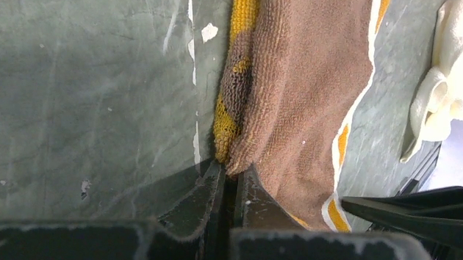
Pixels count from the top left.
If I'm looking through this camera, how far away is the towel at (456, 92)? approximately 39.4 centimeters
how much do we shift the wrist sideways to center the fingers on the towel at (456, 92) right by 26.4 centimeters
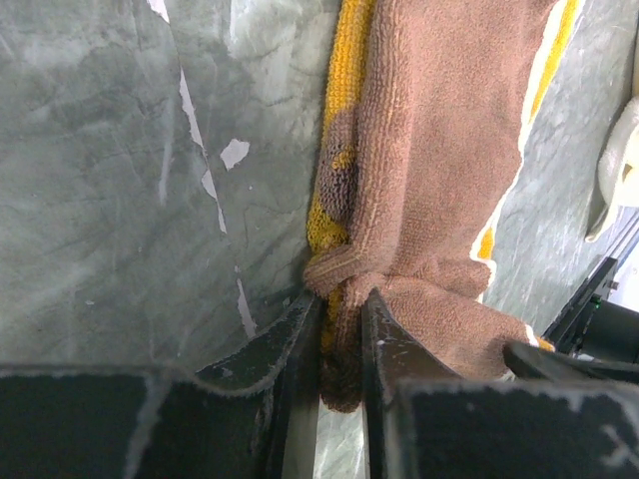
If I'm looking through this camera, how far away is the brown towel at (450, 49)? approximately 14.4 centimeters
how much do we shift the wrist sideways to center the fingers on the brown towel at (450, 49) right by 3.6 centimeters
